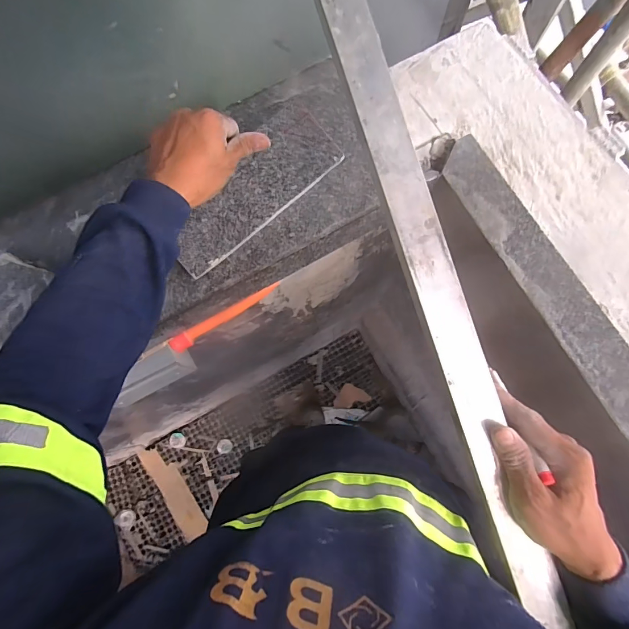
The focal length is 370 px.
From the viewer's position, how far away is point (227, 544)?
0.793 ft

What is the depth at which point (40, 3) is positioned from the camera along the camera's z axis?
442 millimetres

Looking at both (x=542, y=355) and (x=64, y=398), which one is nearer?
(x=64, y=398)

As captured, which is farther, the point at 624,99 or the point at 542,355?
the point at 624,99

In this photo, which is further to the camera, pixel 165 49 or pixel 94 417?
pixel 165 49

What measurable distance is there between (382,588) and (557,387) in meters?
0.315

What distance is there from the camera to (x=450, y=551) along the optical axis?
0.280 m

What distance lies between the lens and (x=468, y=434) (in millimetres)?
321

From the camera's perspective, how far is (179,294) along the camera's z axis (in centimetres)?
42.1

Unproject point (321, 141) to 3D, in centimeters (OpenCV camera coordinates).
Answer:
(0.7, -19.7, 42.3)

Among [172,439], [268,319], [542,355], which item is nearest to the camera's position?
[542,355]

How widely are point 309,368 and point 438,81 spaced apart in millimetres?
1110

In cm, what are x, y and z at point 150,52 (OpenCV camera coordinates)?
(-24.2, -38.9, 55.1)

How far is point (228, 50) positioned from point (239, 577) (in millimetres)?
726

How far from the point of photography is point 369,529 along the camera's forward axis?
0.263 meters

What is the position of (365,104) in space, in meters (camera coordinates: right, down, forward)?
(0.044, -0.181, 0.319)

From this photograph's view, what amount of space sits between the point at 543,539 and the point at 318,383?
46.54 inches

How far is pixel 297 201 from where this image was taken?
0.437 metres

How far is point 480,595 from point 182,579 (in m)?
0.189

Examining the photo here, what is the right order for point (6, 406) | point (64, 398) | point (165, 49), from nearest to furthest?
point (6, 406) → point (64, 398) → point (165, 49)

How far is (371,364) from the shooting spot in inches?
58.06

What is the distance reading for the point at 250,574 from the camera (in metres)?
0.214

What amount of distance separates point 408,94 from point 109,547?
566mm
